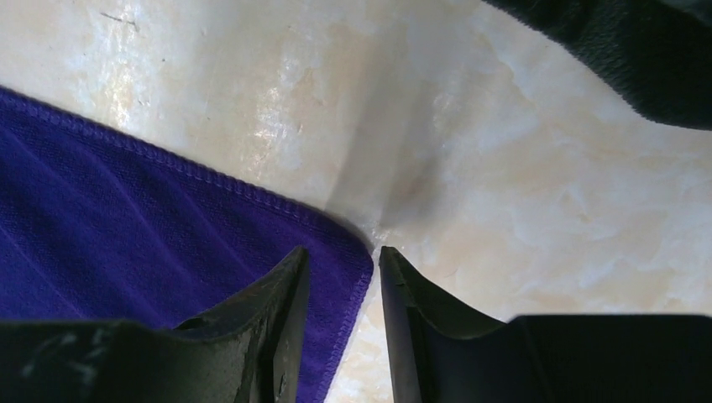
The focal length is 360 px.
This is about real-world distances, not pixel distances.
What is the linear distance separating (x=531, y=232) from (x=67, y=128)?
0.674 feet

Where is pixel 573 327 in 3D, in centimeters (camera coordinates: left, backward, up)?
(-2.0, -3.3, -1.2)

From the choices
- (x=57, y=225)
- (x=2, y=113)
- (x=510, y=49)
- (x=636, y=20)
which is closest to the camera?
(x=636, y=20)

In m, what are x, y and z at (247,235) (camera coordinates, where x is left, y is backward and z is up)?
(0.051, -0.169, -0.015)

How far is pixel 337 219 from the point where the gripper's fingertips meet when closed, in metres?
0.020

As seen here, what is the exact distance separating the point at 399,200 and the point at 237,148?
0.236 ft

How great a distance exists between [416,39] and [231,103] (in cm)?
7.5

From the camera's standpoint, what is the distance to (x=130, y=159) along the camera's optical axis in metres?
0.157

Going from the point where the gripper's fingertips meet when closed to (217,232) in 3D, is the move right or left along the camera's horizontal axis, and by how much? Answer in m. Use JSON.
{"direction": "left", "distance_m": 0.061}

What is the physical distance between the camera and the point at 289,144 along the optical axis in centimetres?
15.0

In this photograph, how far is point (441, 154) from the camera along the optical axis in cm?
14.8

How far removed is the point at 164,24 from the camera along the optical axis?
0.436 feet

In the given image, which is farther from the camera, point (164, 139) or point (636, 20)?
point (164, 139)

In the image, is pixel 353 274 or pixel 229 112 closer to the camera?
pixel 229 112

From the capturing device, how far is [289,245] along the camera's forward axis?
17.0 centimetres

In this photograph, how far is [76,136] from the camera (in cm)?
15.3

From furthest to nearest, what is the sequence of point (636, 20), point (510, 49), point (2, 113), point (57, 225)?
point (57, 225) > point (2, 113) > point (510, 49) > point (636, 20)

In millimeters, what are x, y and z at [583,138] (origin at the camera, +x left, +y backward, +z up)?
(-89, -141, 25)

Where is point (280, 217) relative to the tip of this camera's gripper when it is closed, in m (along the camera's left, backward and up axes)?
(0.030, -0.015, 0.015)

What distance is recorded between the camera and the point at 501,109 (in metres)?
0.138

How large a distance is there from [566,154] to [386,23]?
0.087 meters

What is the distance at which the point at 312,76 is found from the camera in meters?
0.138

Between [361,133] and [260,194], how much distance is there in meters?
0.052

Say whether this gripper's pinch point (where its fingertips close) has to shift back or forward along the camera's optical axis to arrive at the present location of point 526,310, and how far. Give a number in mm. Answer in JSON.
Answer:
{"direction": "forward", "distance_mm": 30}

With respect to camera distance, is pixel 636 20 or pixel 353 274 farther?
pixel 353 274

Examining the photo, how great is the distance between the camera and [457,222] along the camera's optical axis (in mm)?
160

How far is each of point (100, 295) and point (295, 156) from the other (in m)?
0.136
